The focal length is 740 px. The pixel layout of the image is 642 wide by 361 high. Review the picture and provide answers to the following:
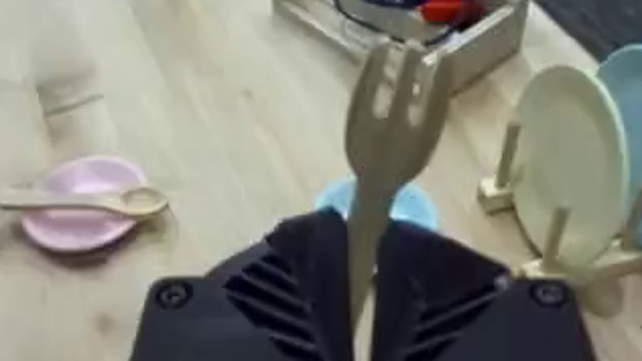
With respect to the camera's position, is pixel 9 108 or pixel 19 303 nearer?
pixel 19 303

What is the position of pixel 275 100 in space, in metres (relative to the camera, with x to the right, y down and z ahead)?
(-0.034, -0.061, 0.563)

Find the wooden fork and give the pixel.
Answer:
[389,130]

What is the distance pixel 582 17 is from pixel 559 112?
1787 millimetres

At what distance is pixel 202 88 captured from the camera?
57.8 centimetres

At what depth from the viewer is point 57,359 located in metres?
0.423

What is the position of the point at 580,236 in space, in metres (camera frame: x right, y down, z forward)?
(0.140, 0.030, 0.396)

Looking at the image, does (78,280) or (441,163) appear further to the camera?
(441,163)

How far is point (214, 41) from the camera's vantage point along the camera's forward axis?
61.6cm

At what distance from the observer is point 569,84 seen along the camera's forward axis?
0.400 m

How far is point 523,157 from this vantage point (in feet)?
1.485

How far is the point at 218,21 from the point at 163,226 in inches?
8.82

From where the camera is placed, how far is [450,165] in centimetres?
50.8

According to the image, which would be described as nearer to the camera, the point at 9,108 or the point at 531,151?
the point at 531,151

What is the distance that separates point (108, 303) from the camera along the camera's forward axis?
0.447 m

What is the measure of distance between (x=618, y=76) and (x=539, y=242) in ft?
0.356

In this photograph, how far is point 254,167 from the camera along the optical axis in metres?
0.517

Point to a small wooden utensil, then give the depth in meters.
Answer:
[88,199], 0.480 meters

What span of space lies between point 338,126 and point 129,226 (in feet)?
0.537
